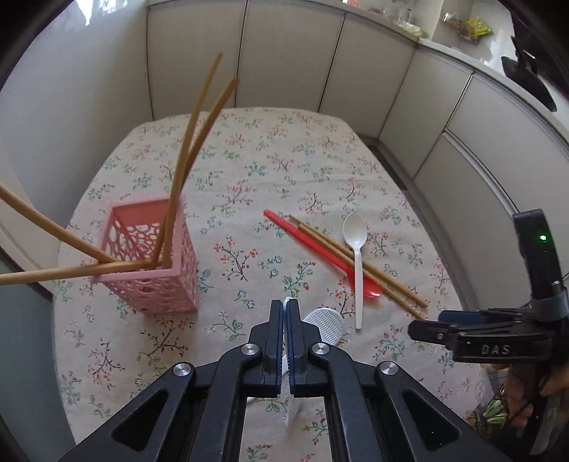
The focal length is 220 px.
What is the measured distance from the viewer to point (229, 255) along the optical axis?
25.6cm

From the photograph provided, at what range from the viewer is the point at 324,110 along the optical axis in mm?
910

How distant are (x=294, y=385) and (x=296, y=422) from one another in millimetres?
156

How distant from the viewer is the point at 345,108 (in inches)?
35.68

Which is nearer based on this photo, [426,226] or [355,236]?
[355,236]

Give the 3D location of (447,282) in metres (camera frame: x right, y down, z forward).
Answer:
(0.270, 0.055, 0.291)

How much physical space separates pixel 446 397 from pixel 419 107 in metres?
1.090

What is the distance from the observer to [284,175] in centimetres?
36.1

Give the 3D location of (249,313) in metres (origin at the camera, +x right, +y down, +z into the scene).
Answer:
(-0.038, 0.068, 0.224)

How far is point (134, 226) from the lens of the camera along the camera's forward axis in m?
0.174

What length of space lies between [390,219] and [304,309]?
0.221m

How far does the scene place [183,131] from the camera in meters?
0.393

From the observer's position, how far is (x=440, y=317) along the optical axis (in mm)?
194

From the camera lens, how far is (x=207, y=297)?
0.224m

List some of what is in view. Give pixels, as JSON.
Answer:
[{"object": "pink lattice holder", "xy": [149, 259]}]

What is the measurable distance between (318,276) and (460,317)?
178 mm

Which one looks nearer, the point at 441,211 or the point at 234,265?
the point at 234,265

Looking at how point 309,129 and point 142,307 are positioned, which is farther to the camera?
point 309,129
